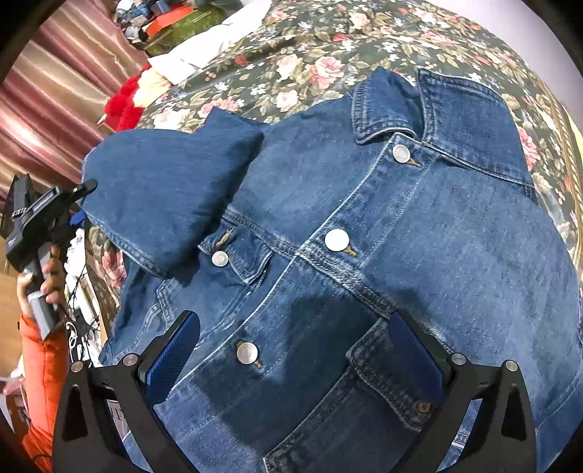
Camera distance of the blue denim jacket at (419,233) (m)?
about 0.139 metres
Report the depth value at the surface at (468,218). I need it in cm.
about 12.6 centimetres
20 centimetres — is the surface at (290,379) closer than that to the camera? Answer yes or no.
yes
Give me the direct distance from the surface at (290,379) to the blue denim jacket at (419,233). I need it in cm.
about 13.2 centimetres
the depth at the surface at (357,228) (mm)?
about 153 millimetres
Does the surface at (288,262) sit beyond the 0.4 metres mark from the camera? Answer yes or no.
no
